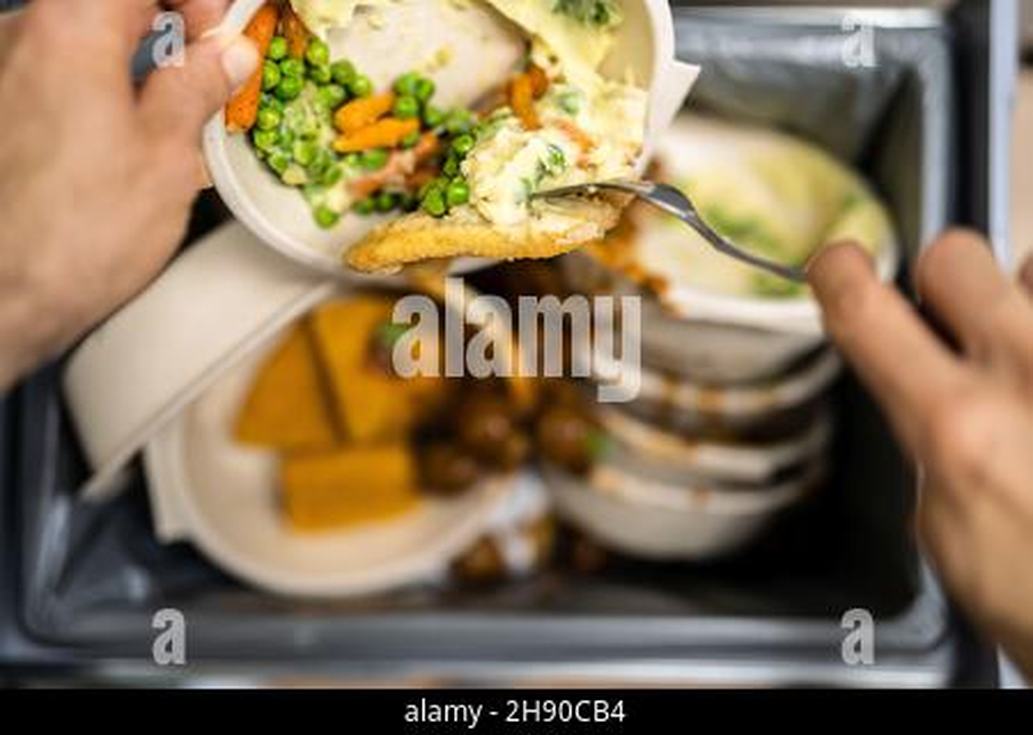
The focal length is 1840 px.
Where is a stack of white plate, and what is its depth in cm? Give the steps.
Location: (717, 352)
Opposite edges: (657, 554), (777, 136)
Span in the image = sqrt((777 - 657)**2 + (554 - 136)**2) = 435 px
True span ~ 23.2 cm
Depth = focal length * true span / span in the image = 1840 * 23.2 / 435 = 98.1 cm
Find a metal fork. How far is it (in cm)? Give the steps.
Location: (682, 212)
Opposite edges: (538, 191), (804, 272)
Span in the image = sqrt((804 - 538)**2 + (272 - 191)**2) = 278 px
True span ~ 10.9 cm
Depth = focal length * true span / span in the image = 1840 * 10.9 / 278 = 72.1 cm
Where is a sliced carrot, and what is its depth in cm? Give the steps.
Location: (377, 136)
Opposite edges: (334, 148), (418, 122)
Span in the image = sqrt((418 - 334)**2 + (148 - 122)**2) = 88 px
True span ~ 3.5 cm
Depth = focal length * true span / span in the image = 1840 * 3.5 / 88 = 73.2 cm
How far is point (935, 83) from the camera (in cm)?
94.6
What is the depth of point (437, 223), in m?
0.689
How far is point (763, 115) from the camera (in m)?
0.986
